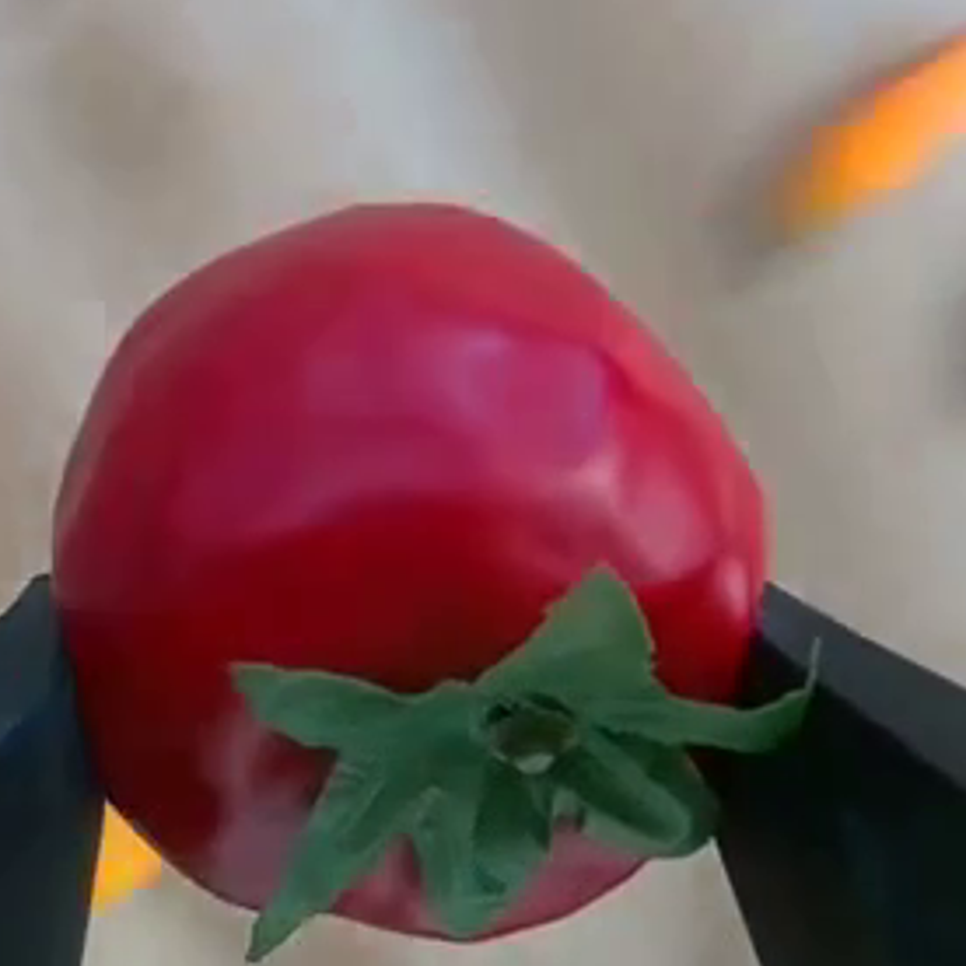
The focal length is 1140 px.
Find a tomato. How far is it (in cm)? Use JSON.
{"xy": [407, 449], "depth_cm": 8.4}
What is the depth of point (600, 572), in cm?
8.3
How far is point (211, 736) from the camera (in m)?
0.089
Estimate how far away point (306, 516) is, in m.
0.084
